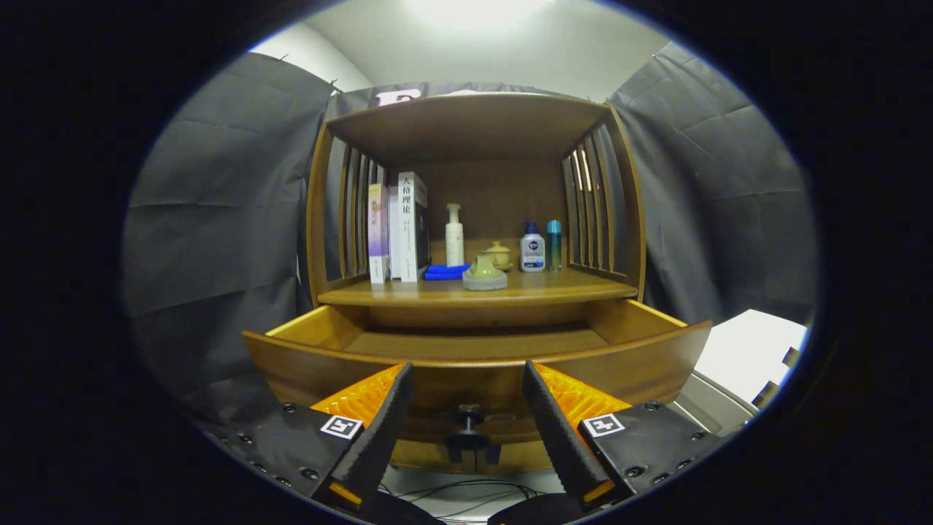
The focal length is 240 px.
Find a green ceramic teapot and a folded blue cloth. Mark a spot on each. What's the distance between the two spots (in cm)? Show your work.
Green ceramic teapot: at (485, 272), depth ≈ 38.6 cm
Folded blue cloth: at (445, 272), depth ≈ 51.8 cm
Offset in the image plane ≈ 8.0 cm
Depth offset = 51.8 - 38.6 = 13.2 cm
Straight-line distance = √(offset in the image plane² + depth offset²) = √(8.0² + 13.2²) = 15.4 cm
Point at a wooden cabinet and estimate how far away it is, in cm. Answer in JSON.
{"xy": [477, 131], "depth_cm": 44.3}
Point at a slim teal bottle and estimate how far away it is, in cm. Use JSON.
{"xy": [555, 245], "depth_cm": 57.1}
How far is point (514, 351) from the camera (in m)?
0.369
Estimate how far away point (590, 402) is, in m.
0.087
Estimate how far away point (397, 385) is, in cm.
11.2
